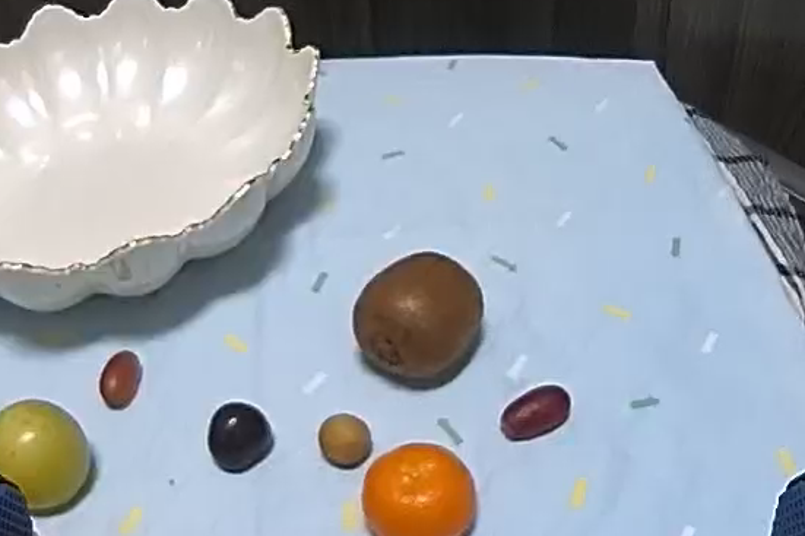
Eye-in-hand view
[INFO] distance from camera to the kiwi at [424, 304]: 39.6 centimetres.
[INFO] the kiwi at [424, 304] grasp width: 6.0 centimetres.
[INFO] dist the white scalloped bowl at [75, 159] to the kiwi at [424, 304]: 28.4 centimetres.
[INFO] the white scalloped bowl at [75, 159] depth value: 55.8 centimetres.
